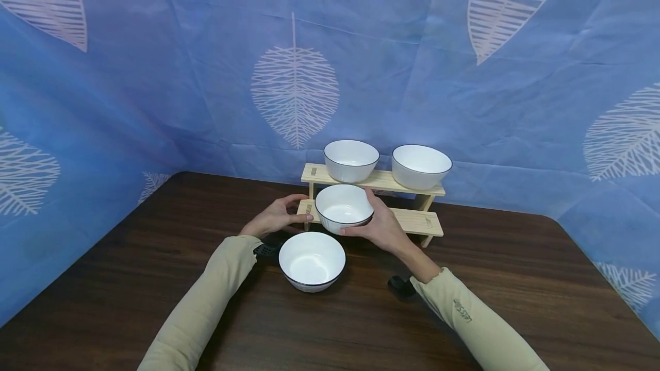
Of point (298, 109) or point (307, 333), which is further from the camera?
point (298, 109)

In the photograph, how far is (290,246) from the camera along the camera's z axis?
0.446 meters

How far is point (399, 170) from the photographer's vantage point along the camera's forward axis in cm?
48.4

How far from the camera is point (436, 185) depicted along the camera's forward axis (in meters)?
0.506

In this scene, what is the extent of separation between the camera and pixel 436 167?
474 millimetres

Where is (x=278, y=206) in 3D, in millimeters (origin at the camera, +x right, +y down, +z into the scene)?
(-86, 44, 478)

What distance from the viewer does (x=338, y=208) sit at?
1.593ft

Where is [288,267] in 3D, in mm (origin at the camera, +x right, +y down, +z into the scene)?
(-62, 161, 441)

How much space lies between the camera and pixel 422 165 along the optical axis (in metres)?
0.474

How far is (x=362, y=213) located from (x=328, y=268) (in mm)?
142

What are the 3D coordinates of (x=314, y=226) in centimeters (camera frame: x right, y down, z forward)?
(-1.9, 10.2, 55.8)

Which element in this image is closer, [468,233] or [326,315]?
[326,315]

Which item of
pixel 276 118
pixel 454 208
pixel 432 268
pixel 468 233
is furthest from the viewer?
pixel 454 208

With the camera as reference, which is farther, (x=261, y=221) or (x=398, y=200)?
(x=398, y=200)

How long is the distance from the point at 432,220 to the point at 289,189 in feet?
1.174

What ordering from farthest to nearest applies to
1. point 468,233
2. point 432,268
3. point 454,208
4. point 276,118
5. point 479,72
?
point 454,208 > point 468,233 > point 276,118 > point 479,72 > point 432,268

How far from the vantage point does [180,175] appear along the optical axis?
67.0 centimetres

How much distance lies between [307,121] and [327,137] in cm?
6.2

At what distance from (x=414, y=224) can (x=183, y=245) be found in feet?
1.523

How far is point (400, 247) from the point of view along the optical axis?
380 mm

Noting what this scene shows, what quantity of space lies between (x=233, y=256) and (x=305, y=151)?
299mm

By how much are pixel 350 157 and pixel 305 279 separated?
268 mm

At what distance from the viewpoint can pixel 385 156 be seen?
553 mm
